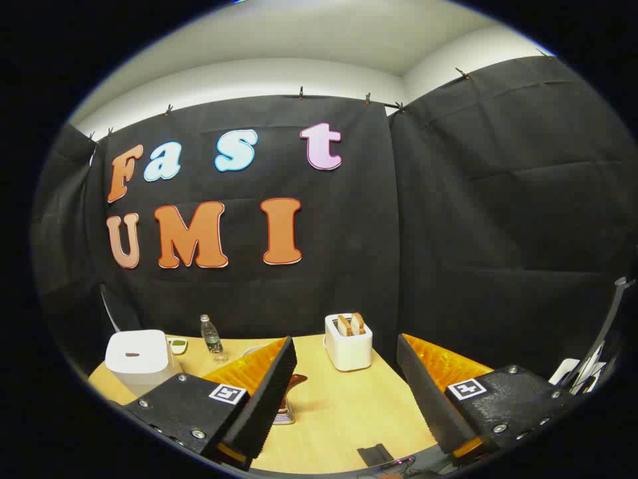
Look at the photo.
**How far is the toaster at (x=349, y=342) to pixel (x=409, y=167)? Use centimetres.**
Around 88.2 cm, point to point.

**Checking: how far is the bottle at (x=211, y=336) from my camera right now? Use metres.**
Maybe 0.566 m.

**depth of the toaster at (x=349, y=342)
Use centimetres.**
Around 52.2 cm.

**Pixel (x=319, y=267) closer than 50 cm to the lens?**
no

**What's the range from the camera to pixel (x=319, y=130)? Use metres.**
Somewhere near 0.875 m.

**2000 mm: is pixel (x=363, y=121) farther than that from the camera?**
no

